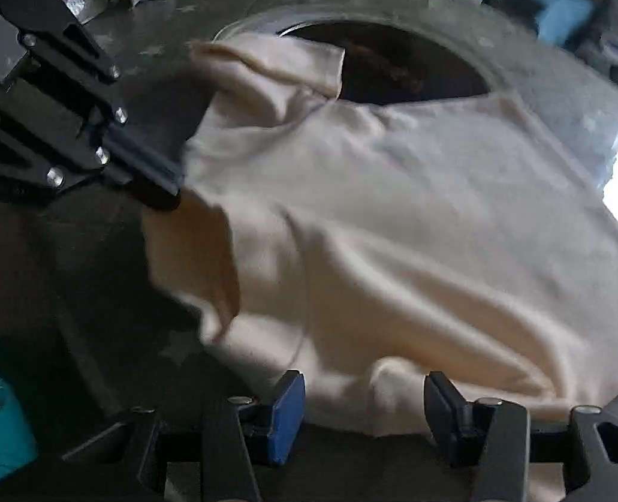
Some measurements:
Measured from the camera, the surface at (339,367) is 0.20 meters away.
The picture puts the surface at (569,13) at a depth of 1.29 meters.
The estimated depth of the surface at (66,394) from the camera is 0.19 meters.
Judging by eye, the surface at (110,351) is 0.21 meters from the camera.
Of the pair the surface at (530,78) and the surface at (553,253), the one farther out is the surface at (530,78).
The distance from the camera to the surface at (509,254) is 0.27 meters.
